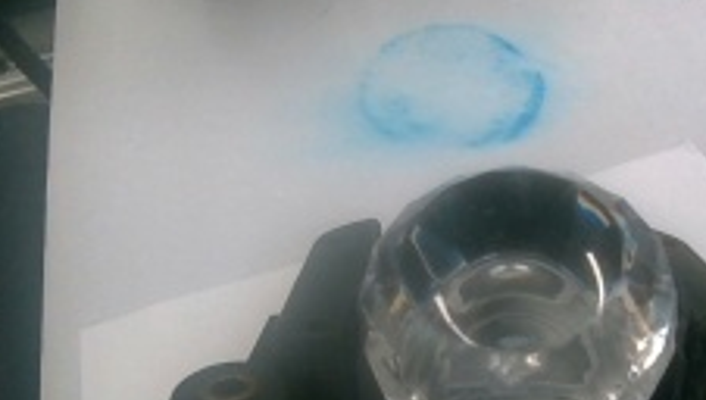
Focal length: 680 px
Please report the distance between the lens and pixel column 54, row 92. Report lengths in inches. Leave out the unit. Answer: 8.0
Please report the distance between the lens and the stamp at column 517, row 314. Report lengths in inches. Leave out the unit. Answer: 2.8
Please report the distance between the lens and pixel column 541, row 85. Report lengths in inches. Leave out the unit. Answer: 6.8
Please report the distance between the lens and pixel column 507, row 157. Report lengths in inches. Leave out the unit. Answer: 6.4
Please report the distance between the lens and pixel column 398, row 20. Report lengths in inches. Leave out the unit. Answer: 7.8
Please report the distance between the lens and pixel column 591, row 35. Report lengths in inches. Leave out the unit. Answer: 7.1
